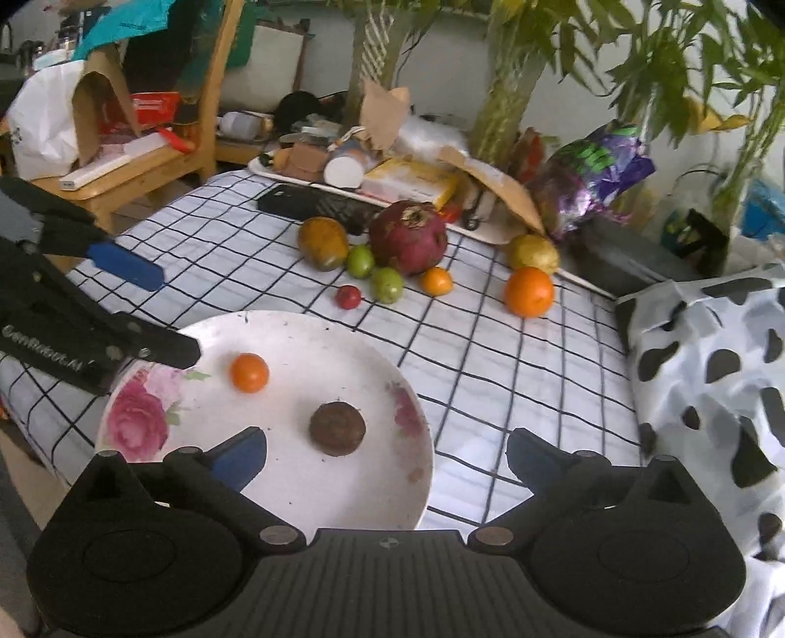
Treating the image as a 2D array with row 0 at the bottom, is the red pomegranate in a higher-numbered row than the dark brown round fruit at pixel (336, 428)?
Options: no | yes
yes
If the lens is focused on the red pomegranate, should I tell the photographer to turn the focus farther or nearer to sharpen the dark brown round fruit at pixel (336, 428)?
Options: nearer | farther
nearer
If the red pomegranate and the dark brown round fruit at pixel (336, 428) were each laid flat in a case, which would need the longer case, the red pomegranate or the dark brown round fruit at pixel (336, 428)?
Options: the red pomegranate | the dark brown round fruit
the red pomegranate
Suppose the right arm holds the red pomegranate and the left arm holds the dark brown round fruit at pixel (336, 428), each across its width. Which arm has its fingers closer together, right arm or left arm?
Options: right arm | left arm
left arm
